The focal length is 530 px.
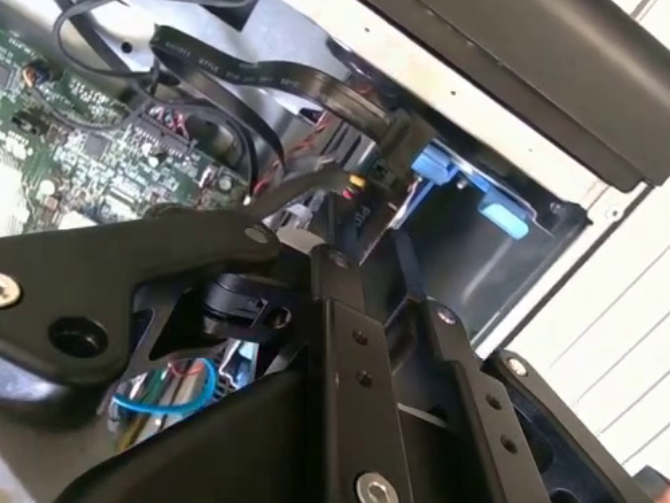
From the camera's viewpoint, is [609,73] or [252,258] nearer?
[252,258]

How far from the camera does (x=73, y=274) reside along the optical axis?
78mm

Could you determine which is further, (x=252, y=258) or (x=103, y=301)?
(x=252, y=258)

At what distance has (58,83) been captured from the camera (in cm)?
28.9

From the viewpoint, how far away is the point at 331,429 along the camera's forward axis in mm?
73

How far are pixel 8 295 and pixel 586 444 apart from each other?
101 mm

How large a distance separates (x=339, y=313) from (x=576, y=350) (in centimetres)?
32.9

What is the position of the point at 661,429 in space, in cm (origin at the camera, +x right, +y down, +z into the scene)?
(25.5, 13.9, 40.5)

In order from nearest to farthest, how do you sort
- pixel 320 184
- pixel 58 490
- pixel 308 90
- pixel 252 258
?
pixel 58 490 → pixel 252 258 → pixel 308 90 → pixel 320 184

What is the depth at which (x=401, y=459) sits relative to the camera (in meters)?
0.07

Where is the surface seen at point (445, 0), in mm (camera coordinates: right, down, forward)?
(28, -63, 133)

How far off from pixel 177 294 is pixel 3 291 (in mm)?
31

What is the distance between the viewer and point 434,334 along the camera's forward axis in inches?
4.47

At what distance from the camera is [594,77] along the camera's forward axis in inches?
5.56

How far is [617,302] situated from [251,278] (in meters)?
0.33

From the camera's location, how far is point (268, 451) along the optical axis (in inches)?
2.88

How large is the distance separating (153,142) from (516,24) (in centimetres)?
22.0

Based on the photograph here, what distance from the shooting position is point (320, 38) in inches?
7.98

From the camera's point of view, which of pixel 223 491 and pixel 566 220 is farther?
pixel 566 220

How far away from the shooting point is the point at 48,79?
0.930 feet

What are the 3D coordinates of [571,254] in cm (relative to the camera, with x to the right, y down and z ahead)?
(7.4, 0.1, 16.4)

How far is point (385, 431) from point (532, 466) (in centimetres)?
2.6

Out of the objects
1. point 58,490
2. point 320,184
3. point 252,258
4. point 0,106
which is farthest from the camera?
point 0,106
